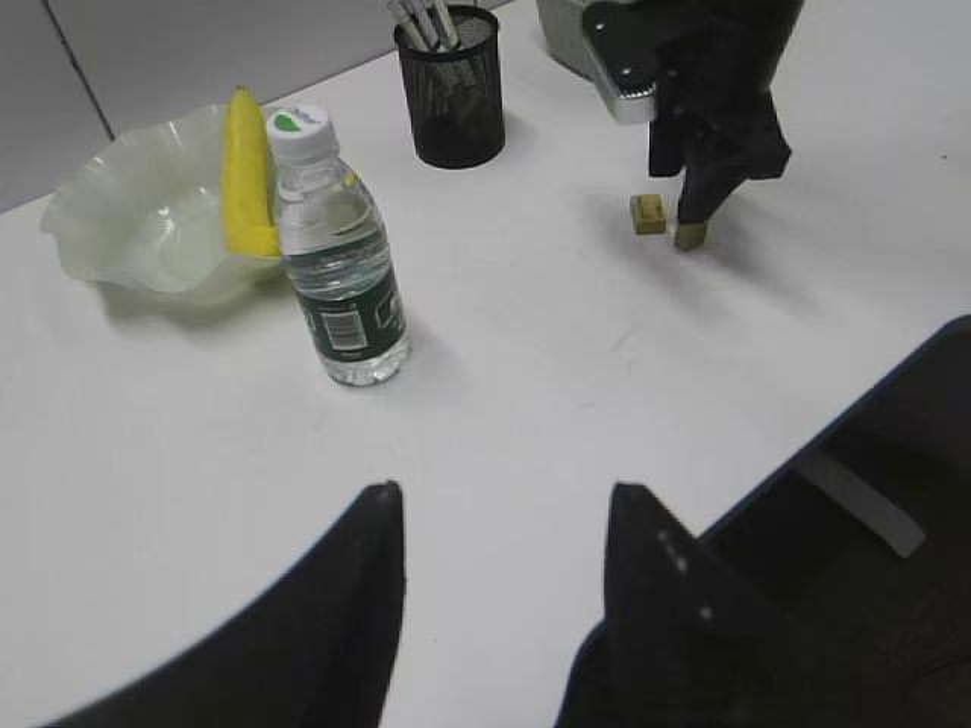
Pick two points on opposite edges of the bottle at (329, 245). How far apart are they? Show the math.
Real size ≈ 5.4 cm
Edges: (284, 257), (384, 232)
Size in pixels = √((384 − 284)² + (257 − 232)²) = 103 px
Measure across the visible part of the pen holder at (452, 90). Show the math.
Real size ≈ 7.4 cm
Edges: (405, 90), (499, 84)
Size in pixels = √((499 − 405)² + (90 − 84)²) = 94 px
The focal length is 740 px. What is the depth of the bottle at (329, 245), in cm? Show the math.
Depth = focal length × real size / size in pixels = 740 × 5.4 / 103 = 38.8 cm
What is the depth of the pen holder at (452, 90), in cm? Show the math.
Depth = focal length × real size / size in pixels = 740 × 7.4 / 94 = 58.3 cm
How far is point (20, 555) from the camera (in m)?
0.404
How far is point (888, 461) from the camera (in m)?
1.191
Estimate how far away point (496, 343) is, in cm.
48.2
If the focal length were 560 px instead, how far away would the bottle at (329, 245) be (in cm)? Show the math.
Depth = focal length × real size / size in pixels = 560 × 5.4 / 103 = 29.4 cm
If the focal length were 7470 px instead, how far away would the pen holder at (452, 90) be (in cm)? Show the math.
Depth = focal length × real size / size in pixels = 7470 × 7.4 / 94 = 588.1 cm
